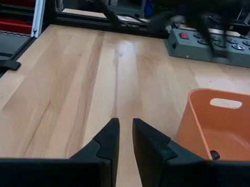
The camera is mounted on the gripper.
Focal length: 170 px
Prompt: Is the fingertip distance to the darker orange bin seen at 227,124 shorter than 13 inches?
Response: yes

